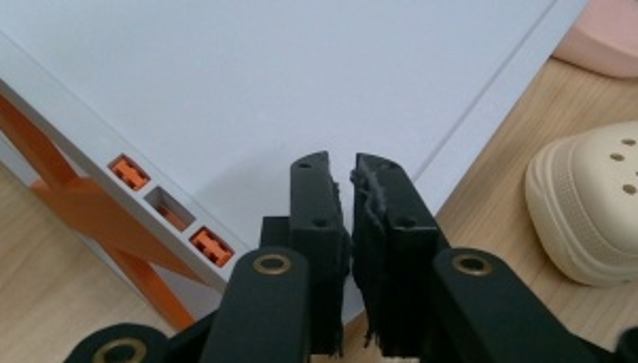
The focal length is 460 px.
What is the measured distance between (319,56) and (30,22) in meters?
0.080

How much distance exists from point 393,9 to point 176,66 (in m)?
0.073

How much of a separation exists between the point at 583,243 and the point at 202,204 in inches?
10.31

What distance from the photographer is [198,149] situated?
4.50 inches

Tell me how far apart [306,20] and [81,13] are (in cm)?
6.4

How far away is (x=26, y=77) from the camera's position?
0.111 m

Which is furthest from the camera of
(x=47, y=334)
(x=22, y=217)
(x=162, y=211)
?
(x=22, y=217)

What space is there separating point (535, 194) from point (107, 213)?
27.2cm

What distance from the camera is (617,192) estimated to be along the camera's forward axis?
0.276m

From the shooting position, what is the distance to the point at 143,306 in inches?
9.91

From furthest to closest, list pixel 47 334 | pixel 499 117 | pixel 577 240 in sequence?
pixel 577 240
pixel 47 334
pixel 499 117

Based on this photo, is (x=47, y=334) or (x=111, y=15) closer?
(x=111, y=15)

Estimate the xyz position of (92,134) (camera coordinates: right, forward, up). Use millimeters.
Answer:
(-55, 108, 11)

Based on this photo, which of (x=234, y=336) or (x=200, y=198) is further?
(x=200, y=198)

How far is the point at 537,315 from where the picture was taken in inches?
2.45

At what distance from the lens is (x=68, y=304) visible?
0.800 feet

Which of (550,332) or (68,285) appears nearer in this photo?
(550,332)

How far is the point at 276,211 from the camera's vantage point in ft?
0.347

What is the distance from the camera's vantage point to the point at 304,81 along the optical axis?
13.1cm

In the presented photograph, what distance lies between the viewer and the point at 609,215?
0.896 feet

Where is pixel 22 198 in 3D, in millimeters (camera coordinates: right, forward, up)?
(-178, 265, -10)

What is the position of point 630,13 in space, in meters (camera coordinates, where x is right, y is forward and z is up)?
(0.279, 0.426, 0.150)

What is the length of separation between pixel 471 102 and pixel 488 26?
0.035m
